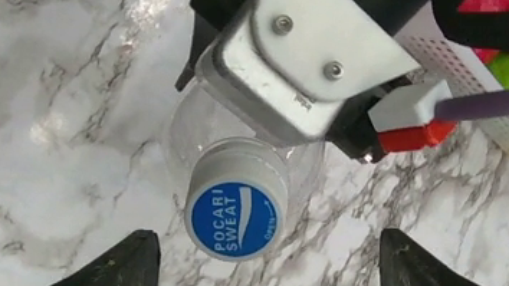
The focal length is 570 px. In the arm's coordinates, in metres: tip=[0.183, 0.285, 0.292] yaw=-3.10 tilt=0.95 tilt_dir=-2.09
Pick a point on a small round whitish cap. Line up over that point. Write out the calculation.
Small round whitish cap: pixel (239, 180)
Where the gripper would land: (236, 234)
Error right in the picture ≈ 0.001 m
Error up in the picture ≈ 0.016 m
Picture right, in the arm's axes = (cos(yaw), sin(yaw)) = (cos(-3.10), sin(-3.10)) = (-0.999, -0.042)
Picture up, in the arm's axes = (-sin(yaw), cos(yaw)) = (0.042, -0.999)
Move = error right × picture right + error up × picture up = 0.001 × (-0.999, -0.042) + 0.016 × (0.042, -0.999) = (0.000, -0.016) m
New position = tip + move = (0.183, 0.285) + (0.000, -0.016) = (0.183, 0.269) m
Length of the move = √(0.000² + (-0.016)²) = 0.016 m
Lined up to begin with (within 0.02 m)? 0.016 < 0.02, so yes
